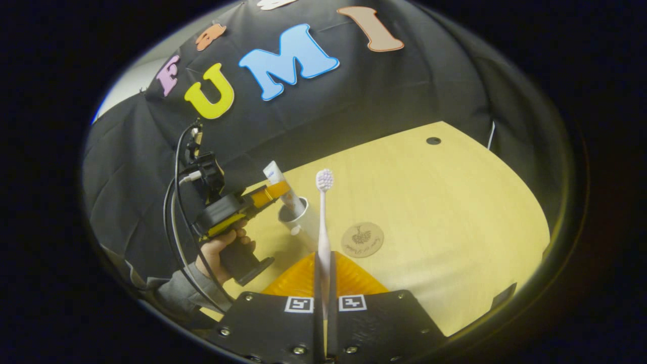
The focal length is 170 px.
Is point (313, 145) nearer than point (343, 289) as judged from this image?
No

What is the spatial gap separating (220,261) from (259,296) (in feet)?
0.51

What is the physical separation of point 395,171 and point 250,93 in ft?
2.11

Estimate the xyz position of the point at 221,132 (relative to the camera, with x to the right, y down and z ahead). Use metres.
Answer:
(-0.511, -0.308, 0.657)

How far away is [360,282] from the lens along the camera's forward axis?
89 millimetres

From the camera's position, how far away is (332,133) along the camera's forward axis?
0.60 meters

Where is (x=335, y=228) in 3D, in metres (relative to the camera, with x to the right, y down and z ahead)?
(0.025, 0.097, 0.323)

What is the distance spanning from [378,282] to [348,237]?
20.3 centimetres

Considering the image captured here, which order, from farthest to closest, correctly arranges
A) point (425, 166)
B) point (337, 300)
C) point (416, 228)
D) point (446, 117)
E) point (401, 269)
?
point (446, 117)
point (425, 166)
point (416, 228)
point (401, 269)
point (337, 300)

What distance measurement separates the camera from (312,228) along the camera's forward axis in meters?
0.29

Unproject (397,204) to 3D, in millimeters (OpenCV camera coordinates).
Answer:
(150, 40, 305)

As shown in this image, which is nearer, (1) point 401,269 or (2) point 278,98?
(1) point 401,269

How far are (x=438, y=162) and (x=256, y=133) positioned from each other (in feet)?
2.30

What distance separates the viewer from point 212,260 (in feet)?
0.51

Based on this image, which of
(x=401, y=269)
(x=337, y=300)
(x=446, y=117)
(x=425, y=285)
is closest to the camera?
(x=337, y=300)

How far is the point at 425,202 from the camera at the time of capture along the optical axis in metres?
0.27

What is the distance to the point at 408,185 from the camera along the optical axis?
1.095 feet

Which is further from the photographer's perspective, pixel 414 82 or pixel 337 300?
pixel 414 82

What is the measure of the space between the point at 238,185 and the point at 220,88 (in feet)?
2.08

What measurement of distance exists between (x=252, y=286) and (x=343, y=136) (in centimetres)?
62.6

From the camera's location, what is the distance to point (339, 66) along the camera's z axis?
15.89 inches

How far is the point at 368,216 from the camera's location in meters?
0.31

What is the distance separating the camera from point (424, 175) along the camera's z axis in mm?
335
